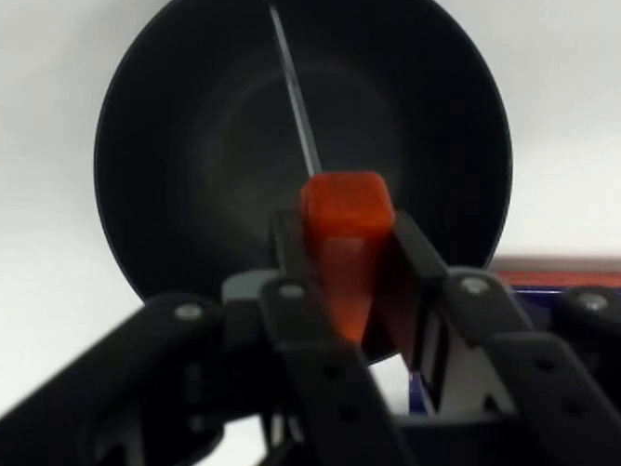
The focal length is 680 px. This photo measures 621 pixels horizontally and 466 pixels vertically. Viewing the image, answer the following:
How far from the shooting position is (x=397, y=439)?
0.081m

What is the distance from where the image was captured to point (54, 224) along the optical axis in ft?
1.263

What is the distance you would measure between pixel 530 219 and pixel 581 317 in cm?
24.9

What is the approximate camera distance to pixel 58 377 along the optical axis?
0.100m

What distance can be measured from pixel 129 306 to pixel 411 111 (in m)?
0.190

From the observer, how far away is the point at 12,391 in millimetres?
401

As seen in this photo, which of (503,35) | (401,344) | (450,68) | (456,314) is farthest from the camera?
(503,35)

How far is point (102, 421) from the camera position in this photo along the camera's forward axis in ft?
0.298

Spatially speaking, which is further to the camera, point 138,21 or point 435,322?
point 138,21

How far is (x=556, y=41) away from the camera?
34.8cm

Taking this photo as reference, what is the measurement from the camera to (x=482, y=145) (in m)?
0.305

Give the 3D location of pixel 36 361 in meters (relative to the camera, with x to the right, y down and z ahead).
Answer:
(-0.165, 0.078, 0.397)

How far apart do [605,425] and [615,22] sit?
30.8 centimetres

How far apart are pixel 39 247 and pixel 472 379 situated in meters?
0.338

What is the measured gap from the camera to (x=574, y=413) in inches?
3.47

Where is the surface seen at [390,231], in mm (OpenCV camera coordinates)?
(18, 0, 157)

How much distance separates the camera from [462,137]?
31.8 centimetres

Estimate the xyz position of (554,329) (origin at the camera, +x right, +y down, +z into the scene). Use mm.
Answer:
(42, 17, 122)

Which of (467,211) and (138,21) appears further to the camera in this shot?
(138,21)

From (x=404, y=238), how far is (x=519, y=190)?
0.225 metres

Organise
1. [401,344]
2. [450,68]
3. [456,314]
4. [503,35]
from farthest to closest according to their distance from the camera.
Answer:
[503,35] → [450,68] → [401,344] → [456,314]

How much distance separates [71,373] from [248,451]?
31.7 centimetres
